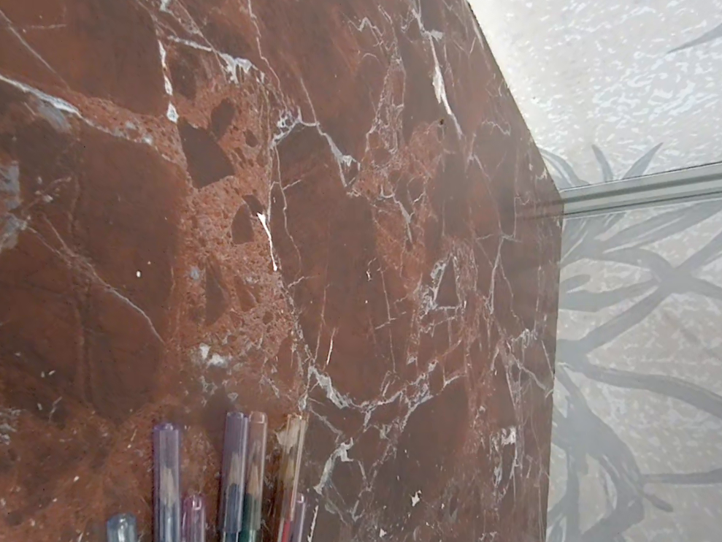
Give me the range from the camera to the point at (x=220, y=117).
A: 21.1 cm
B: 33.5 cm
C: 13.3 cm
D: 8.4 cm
A: 21.1 cm
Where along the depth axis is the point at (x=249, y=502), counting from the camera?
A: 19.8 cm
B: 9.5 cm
A: 19.8 cm
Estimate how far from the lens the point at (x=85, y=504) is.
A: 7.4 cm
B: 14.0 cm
B: 14.0 cm
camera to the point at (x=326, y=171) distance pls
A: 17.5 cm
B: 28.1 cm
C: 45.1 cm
B: 28.1 cm
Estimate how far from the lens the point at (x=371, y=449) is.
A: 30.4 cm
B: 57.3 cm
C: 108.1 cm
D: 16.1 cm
A: 30.4 cm
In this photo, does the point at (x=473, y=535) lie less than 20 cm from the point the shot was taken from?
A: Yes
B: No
B: No
